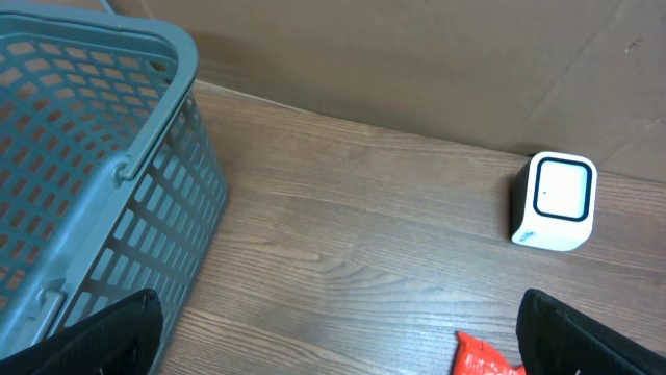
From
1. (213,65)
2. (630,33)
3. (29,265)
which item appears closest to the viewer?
(630,33)

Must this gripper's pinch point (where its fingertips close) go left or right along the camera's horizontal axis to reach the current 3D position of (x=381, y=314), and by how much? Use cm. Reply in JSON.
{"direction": "right", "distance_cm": 6.7}

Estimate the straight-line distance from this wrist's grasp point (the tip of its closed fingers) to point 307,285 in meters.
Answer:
0.419

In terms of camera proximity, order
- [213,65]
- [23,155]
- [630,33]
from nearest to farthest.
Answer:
[630,33], [23,155], [213,65]

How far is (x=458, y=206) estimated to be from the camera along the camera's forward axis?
1.795 ft

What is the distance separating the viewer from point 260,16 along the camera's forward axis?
1.659 feet

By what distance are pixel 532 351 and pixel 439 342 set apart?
1.384 feet

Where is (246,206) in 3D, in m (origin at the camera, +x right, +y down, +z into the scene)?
(-0.146, 0.030, 0.556)

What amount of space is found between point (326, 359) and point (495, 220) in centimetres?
33.3

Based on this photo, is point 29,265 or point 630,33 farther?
point 29,265

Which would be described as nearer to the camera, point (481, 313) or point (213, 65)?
point (481, 313)

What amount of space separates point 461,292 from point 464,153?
23.9 centimetres

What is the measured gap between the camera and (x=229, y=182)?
578 mm

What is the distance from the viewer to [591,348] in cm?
6.4

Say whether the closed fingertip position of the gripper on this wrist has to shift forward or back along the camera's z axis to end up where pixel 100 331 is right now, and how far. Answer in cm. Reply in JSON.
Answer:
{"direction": "back", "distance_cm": 2.4}

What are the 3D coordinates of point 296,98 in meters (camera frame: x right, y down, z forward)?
(-0.075, -0.173, 0.650)

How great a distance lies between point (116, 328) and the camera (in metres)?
0.076

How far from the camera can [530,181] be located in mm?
477

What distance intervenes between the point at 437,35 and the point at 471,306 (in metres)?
0.376

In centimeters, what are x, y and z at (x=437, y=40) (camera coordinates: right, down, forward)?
(13.7, -19.8, 44.9)

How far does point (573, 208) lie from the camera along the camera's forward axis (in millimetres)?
462

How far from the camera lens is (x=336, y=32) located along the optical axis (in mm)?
489

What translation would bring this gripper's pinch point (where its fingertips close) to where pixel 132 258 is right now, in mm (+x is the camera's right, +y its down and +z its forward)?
(-192, 34, 225)

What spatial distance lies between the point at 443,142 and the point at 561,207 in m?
0.213

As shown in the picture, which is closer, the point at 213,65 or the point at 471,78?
the point at 471,78

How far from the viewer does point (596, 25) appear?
371 mm

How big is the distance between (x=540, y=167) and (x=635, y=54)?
0.536 ft
